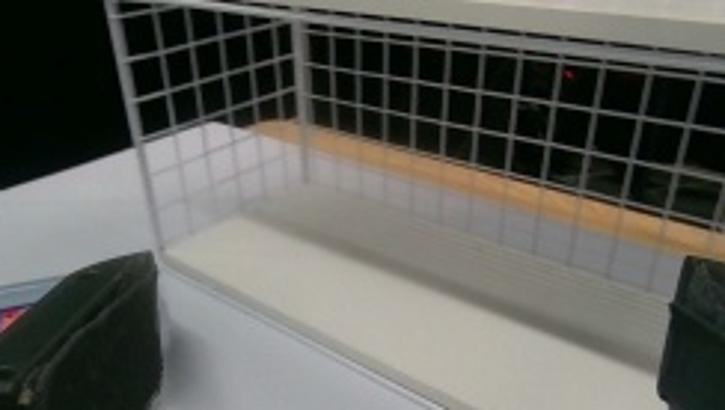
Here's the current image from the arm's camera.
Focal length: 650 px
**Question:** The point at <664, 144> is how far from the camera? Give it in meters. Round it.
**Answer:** Seen from the camera, the point at <664, 144> lies at a depth of 0.46 m.

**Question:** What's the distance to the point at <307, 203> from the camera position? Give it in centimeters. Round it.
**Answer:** The z-distance from the camera to the point at <307, 203> is 53 cm.

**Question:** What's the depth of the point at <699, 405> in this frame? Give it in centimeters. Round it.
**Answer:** The z-distance from the camera to the point at <699, 405> is 9 cm.

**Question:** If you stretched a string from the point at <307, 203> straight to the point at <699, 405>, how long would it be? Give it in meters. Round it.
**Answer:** The actual distance between the point at <307, 203> and the point at <699, 405> is close to 0.45 m.

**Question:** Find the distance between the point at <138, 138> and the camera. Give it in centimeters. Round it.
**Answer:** The point at <138, 138> appears at a camera distance of 44 cm.

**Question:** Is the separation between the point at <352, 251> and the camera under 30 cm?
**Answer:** nope

